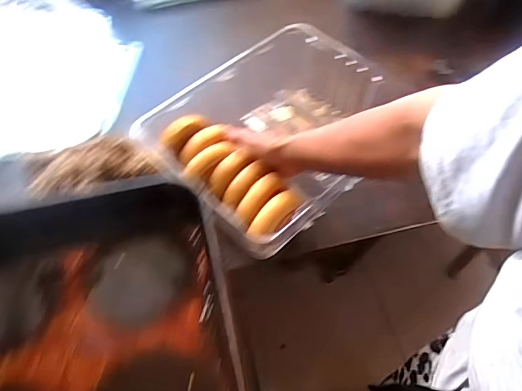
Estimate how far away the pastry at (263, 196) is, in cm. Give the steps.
Endpoints: (280, 176), (239, 218)
True span ≈ 8.7 cm
Span in the image = √((280 - 239)² + (218 - 176)²) = 59 px
Focal length ≈ 400 px
Distance from the camera = focal length · true span / span in the image = 400 · 8.7 / 59 = 59.0 cm
